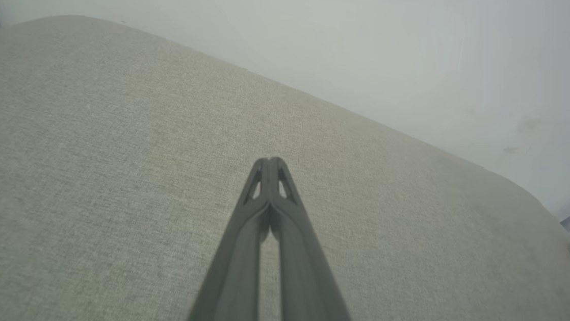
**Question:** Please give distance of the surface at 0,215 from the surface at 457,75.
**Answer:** 80.8 cm

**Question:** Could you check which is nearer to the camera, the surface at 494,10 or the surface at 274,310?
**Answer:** The surface at 274,310 is nearer.

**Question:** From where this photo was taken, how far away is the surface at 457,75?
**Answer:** I'd say 61.5 cm.

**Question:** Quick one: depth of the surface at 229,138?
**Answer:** 27.9 cm from the camera.

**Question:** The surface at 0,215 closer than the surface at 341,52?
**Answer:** yes

